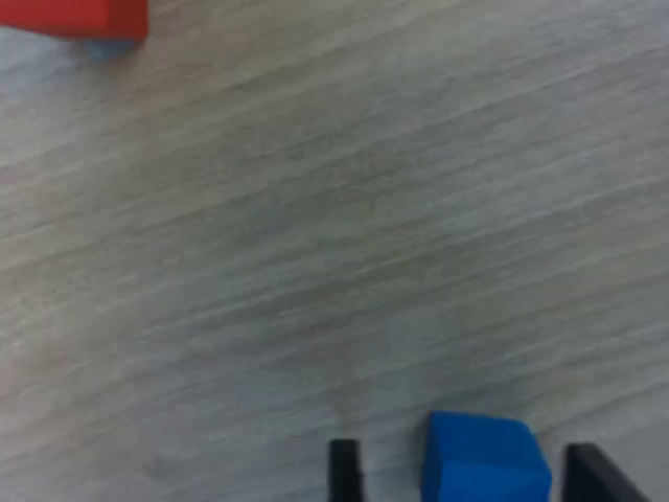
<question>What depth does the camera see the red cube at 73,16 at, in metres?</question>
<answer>0.12 metres</answer>
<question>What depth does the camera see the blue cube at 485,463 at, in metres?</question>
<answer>0.15 metres</answer>
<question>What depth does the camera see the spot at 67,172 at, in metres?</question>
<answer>0.16 metres</answer>
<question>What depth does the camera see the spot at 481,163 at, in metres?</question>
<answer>0.15 metres</answer>
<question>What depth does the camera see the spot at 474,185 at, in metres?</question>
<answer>0.16 metres</answer>
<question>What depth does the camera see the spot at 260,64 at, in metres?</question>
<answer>0.15 metres</answer>
